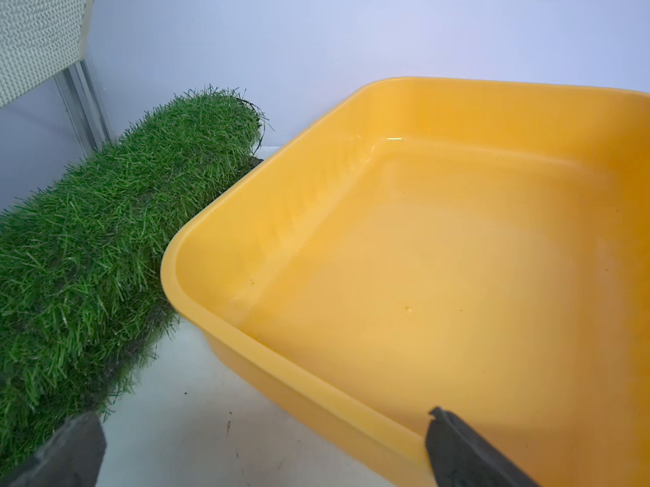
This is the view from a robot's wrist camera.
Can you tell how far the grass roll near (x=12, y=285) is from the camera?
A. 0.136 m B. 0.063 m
A.
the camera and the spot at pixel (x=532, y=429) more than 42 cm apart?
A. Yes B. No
B.
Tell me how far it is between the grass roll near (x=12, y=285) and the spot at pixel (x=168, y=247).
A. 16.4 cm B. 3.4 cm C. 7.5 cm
C.
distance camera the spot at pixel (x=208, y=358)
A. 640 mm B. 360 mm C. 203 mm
C.
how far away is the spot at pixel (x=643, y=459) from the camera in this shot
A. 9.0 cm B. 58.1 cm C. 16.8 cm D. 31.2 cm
C.
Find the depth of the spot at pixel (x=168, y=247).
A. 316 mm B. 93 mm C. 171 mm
C.
